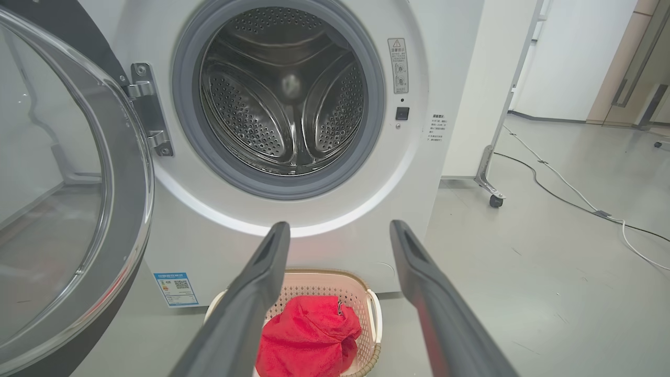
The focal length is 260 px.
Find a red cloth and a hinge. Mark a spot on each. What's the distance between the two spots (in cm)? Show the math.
Red cloth: at (308, 348), depth: about 45.6 cm
Hinge: at (140, 90), depth: about 34.4 cm
Difference across the image: about 47.5 cm
Depth difference = 45.6 - 34.4 = 11.2 cm
Distance = sqrt(difference across the image^2 + depth difference^2) = sqrt(47.5^2 + 11.2^2) = 48.8 cm
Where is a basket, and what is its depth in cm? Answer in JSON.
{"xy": [305, 281], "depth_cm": 54.1}
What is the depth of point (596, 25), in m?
2.389
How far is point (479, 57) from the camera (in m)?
0.948
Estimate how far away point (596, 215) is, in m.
1.178
